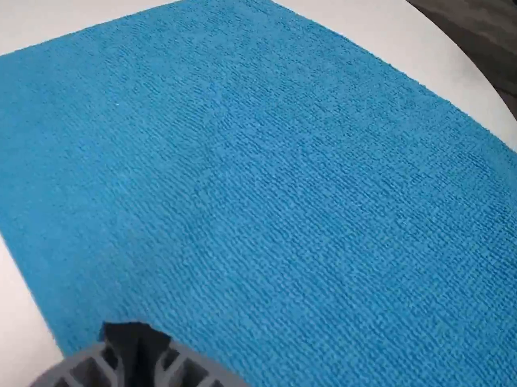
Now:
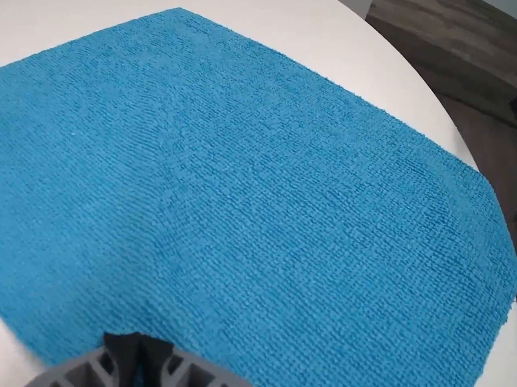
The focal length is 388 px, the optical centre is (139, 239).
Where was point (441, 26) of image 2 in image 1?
[466, 8]
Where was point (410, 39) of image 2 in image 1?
[436, 21]
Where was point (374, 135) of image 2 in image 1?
[442, 126]
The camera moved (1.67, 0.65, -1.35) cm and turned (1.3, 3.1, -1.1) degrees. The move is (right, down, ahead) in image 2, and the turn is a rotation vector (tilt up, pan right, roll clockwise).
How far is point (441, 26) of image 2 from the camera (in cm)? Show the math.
In image 1: (466, 8)
Lens distortion: too large to triangulate
Depth ≈ 215.0 cm
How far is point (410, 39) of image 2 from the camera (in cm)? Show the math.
In image 1: (436, 21)
Lens distortion: too large to triangulate
Depth ≈ 196.2 cm
